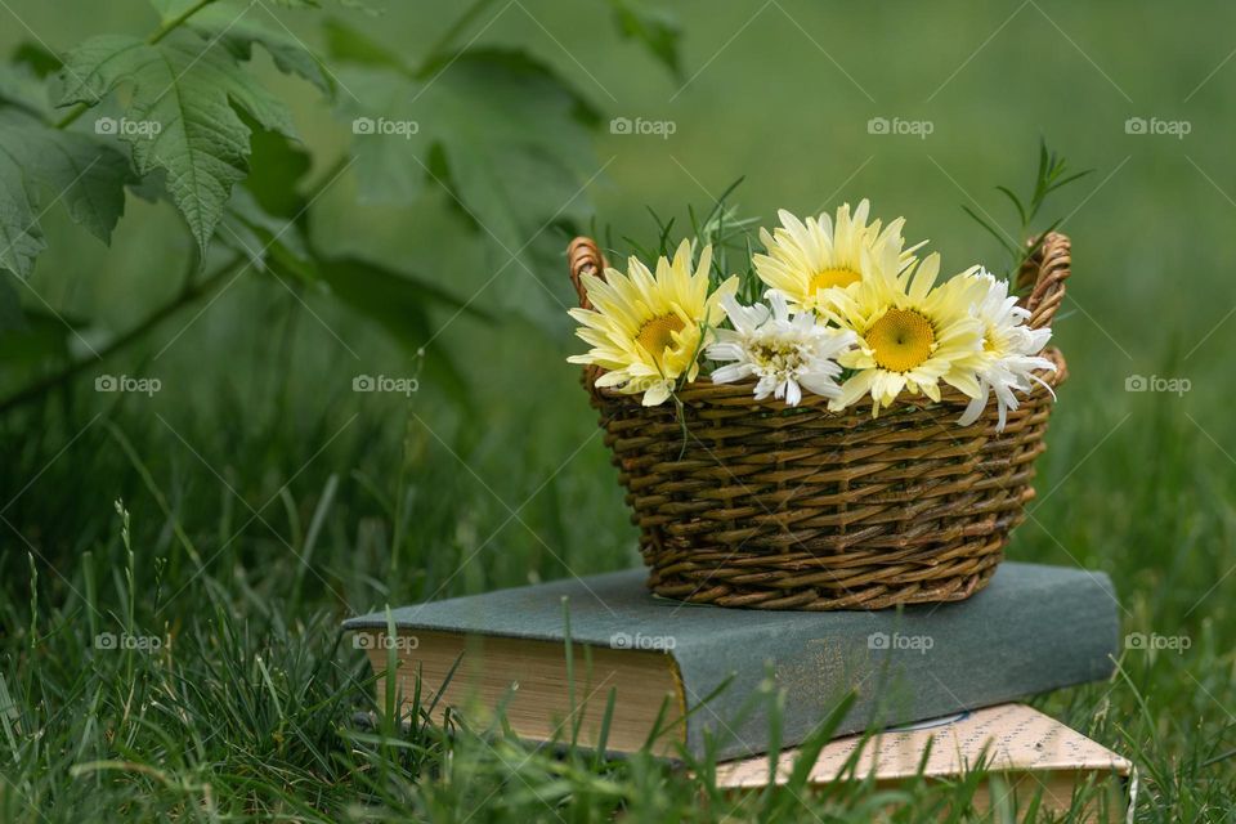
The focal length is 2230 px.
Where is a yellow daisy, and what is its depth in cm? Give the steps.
Pixel: (650, 323)
Edge pixels: (596, 380), (711, 264)
Apparent size = √((711 − 596)² + (380 − 264)²) = 163 px
True size ≈ 5.2 cm
Distance from the camera = focal length × true size ÷ apparent size = 2230 × 5.2 ÷ 163 = 71.1 cm
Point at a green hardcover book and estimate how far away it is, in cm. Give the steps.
Pixel: (737, 659)
Edge pixels: (376, 666), (1116, 646)
Apparent size = √((1116 − 376)² + (666 − 646)²) = 740 px
True size ≈ 24.0 cm
Distance from the camera = focal length × true size ÷ apparent size = 2230 × 24.0 ÷ 740 = 72.3 cm
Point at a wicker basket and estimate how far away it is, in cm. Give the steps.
Pixel: (827, 484)
Edge pixels: (630, 500), (1031, 469)
Apparent size = √((1031 − 630)² + (500 − 469)²) = 402 px
True size ≈ 13.0 cm
Distance from the camera = focal length × true size ÷ apparent size = 2230 × 13.0 ÷ 402 = 72.1 cm
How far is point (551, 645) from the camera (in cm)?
71.3
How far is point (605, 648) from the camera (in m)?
0.697
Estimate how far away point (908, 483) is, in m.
0.714
